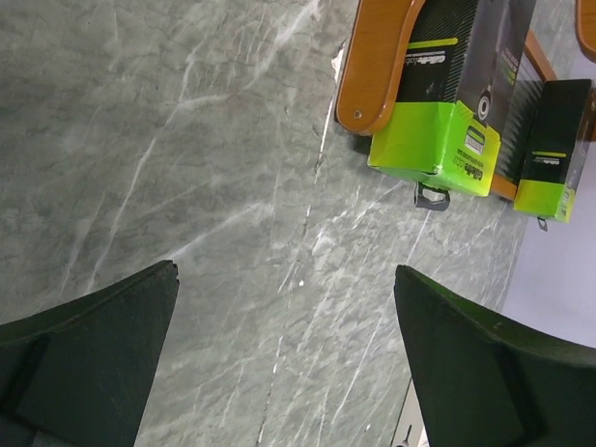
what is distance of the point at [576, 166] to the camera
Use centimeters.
51.7
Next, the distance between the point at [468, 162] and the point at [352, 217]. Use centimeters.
9.8
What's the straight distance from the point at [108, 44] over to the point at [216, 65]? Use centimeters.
5.4
